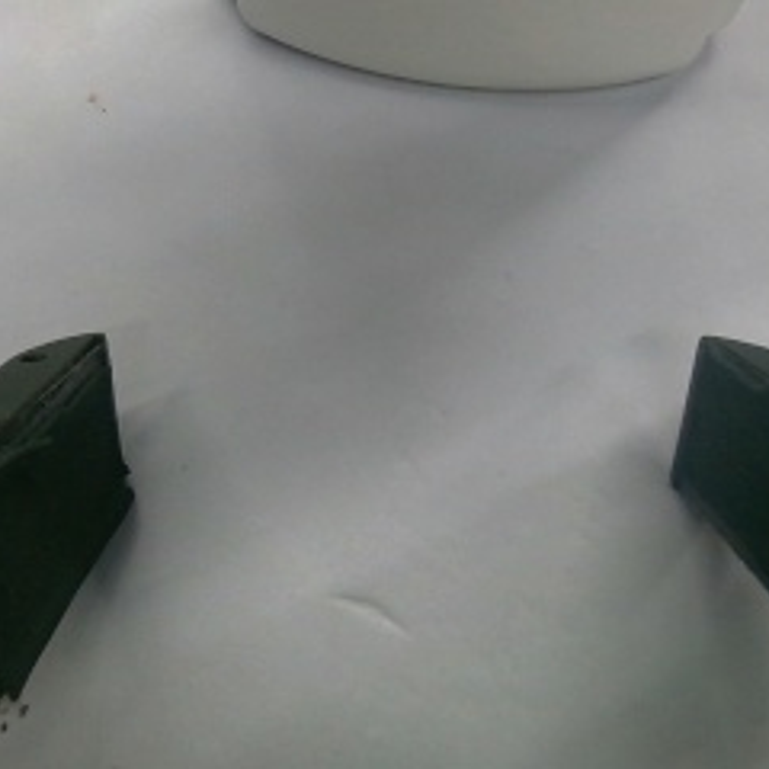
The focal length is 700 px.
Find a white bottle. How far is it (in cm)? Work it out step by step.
Position in the image: (482, 43)
Endpoints: (293, 44), (703, 44)
Span in the image = 703 - 293 = 410 px
True span: about 8.1 cm
Distance = focal length * true span / span in the image = 700 * 8.1 / 410 = 13.8 cm
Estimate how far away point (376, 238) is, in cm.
11.9
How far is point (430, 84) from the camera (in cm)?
13.5
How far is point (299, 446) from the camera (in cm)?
10.3
